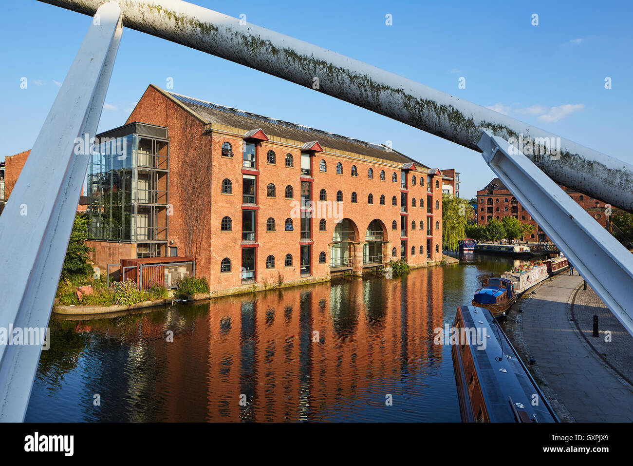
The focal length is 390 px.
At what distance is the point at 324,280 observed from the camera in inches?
1211

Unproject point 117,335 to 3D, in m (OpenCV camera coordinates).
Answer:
(-7.84, 4.03, 15.18)

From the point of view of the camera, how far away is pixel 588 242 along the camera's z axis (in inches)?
82.7

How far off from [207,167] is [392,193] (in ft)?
67.5

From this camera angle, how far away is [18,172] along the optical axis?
40562 millimetres

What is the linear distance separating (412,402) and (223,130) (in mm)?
19284

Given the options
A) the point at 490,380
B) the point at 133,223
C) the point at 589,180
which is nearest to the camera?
the point at 589,180

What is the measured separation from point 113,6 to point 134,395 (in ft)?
33.4

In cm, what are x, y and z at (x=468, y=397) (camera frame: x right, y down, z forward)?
(363, 392, 923)

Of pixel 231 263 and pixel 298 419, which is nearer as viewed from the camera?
pixel 298 419

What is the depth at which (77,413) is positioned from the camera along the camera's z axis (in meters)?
9.14

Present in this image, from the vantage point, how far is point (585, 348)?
45.8 feet

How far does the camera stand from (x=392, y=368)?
12422 millimetres

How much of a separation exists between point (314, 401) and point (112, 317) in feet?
40.5

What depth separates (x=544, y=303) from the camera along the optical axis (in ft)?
73.4

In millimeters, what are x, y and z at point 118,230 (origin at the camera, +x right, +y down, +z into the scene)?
(-12798, -173, 24969)

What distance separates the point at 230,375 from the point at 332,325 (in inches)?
271

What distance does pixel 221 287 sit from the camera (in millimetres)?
23766

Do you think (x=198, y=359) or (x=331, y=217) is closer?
(x=198, y=359)

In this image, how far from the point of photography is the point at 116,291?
19516mm

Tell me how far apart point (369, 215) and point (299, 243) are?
9.52m

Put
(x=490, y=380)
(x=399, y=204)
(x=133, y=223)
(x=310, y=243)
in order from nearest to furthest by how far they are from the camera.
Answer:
(x=490, y=380)
(x=133, y=223)
(x=310, y=243)
(x=399, y=204)

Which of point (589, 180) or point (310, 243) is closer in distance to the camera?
point (589, 180)
